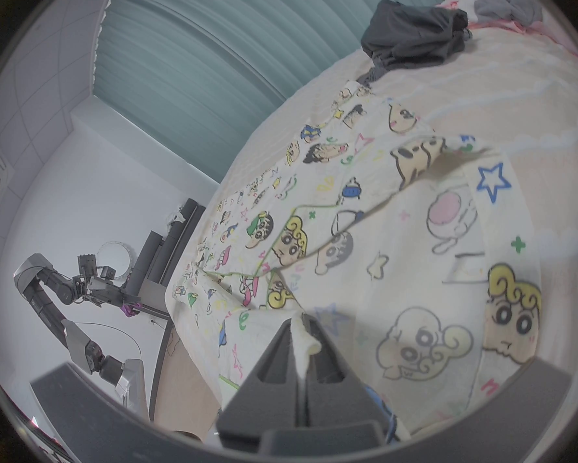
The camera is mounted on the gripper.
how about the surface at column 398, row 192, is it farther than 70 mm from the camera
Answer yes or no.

Yes.

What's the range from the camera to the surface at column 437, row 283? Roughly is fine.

~67 mm.

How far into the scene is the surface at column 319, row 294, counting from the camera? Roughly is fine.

~123 mm.

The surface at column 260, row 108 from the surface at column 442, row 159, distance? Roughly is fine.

~1737 mm.

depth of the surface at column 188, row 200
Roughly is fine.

~2095 mm.

